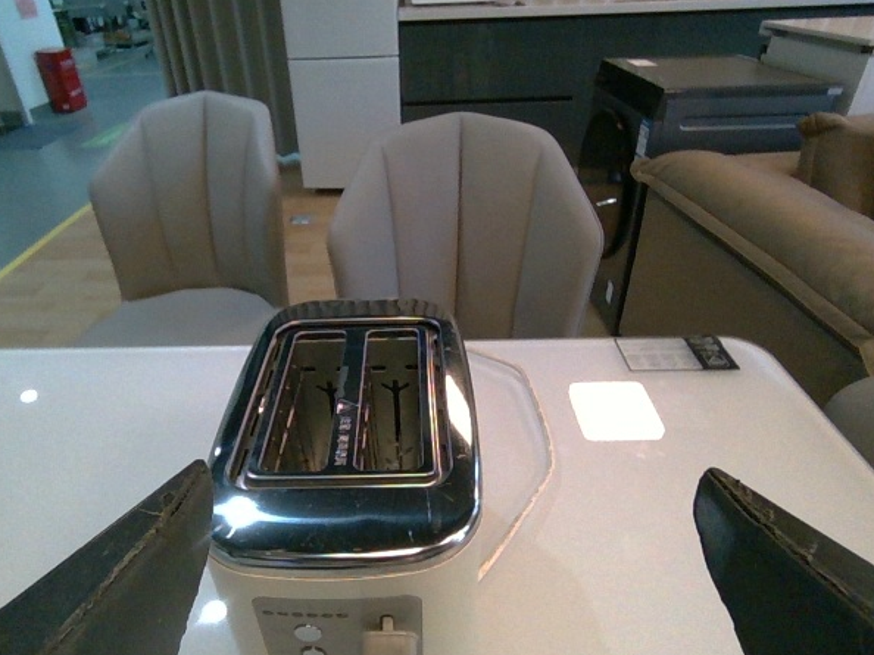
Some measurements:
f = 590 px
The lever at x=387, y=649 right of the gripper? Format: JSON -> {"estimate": false}
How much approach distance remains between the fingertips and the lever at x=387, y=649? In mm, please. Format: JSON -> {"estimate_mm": 102}
